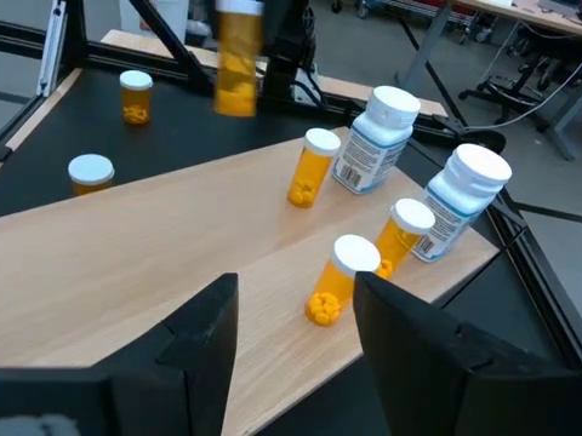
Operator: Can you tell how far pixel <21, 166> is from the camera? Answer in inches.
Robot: 18.3 inches
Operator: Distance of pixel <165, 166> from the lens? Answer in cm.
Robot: 53.1 centimetres
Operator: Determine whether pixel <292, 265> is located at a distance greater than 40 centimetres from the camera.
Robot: No
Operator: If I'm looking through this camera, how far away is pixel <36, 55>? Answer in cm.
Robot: 65.3 centimetres
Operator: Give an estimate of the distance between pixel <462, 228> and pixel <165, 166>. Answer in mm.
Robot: 391 millimetres
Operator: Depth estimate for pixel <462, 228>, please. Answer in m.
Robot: 0.290 metres
